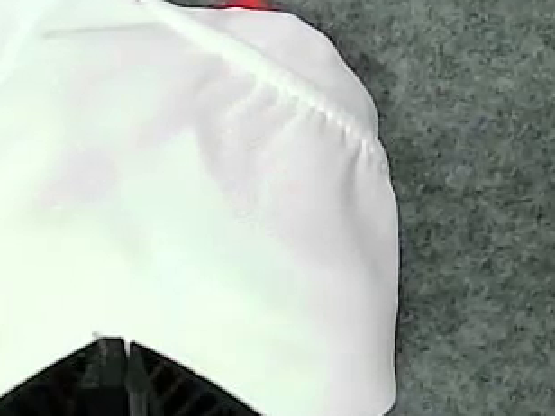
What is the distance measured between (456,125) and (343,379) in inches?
3.60

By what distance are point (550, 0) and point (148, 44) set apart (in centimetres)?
12.0

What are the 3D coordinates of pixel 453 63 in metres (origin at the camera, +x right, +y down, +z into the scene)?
(0.051, -0.042, 0.253)

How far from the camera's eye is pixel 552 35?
0.256m

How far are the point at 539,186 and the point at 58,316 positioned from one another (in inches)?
5.73

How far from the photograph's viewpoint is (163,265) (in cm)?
20.0

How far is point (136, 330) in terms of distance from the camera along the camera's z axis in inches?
7.75

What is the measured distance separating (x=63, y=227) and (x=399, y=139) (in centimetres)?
10.5

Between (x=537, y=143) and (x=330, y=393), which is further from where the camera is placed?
(x=537, y=143)

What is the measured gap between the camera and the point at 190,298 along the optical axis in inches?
7.87

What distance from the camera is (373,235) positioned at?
0.218 m

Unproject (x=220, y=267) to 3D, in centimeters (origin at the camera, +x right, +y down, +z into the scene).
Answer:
(-1.4, 1.5, 20.2)

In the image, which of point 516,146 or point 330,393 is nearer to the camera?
point 330,393

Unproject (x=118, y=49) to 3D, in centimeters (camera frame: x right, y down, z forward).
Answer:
(-4.3, -4.3, 21.8)

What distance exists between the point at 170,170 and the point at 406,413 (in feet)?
0.348

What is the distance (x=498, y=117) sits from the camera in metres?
0.254

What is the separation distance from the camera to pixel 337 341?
0.203 m

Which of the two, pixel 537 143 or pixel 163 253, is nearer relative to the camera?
pixel 163 253

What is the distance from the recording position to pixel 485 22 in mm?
255

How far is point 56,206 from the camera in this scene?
20.3 centimetres

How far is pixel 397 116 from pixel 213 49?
0.062m
